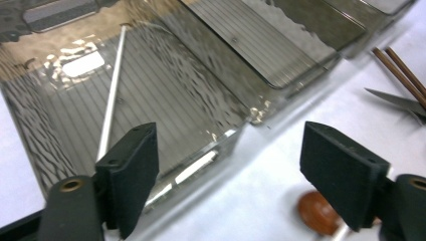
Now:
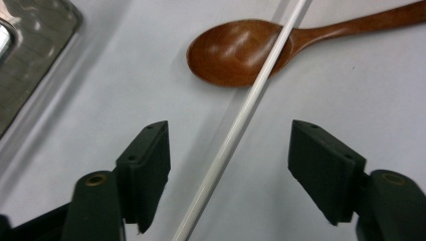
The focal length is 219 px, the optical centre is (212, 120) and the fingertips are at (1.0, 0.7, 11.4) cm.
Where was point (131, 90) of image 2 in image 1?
[248, 205]
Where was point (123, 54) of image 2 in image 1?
[249, 180]
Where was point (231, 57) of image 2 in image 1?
[324, 215]
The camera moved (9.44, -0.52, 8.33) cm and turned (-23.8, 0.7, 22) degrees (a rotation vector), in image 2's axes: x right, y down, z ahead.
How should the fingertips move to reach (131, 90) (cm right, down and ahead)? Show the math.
Match in image 1: (248, 205)
Lens distortion: small
Corrected for the turn = (248, 205) rotated by (23.8, -0.7, -22) degrees = (254, 94)
Shift in x = 254 - 131 = 123 px
Pixels from centre = 254 - 212 = 42 px
Depth = (focal length × move right - pixels from centre × move ahead) / shift = (219 × 9.44 - 42 × 8.33) / 123 = (2067.36 - 349.86) / 123 = 1717.5 / 123 = 14.0 cm
Right of the camera = (x - centre x) × depth / focal length = (131 - 212) × 14.0 / 219 = -5.2 cm
Down from the camera = (y - centre y) × depth / focal length = (90 - 120) × 14.0 / 219 = -1.9 cm
From the fingertips = (right, down, depth) - fingertips = (-5.2, -1.9, 14.0) - (1.0, 0.7, 11.4) = (-6.2, -2.6, 2.6) cm
Between the fingers? no
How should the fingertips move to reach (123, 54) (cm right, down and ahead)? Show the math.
Match in image 1: (249, 180)
Lens distortion: small
Corrected for the turn = (249, 180) rotated by (23.8, -0.7, -22) degrees = (248, 72)
Shift in x = 248 - 123 = 125 px
Pixels from centre = 248 - 212 = 36 px
Depth = (focal length × move right - pixels from centre × move ahead) / shift = (219 × 9.44 - 36 × 8.33) / 125 = (2067.36 - 299.88) / 125 = 1767.48 / 125 = 14.1 cm
Right of the camera = (x - centre x) × depth / focal length = (123 - 212) × 14.1 / 219 = -5.7 cm
Down from the camera = (y - centre y) × depth / focal length = (54 - 120) × 14.1 / 219 = -4.2 cm
From the fingertips = (right, down, depth) - fingertips = (-5.7, -4.2, 14.1) - (1.0, 0.7, 11.4) = (-6.7, -4.9, 2.7) cm
Between the fingers? no
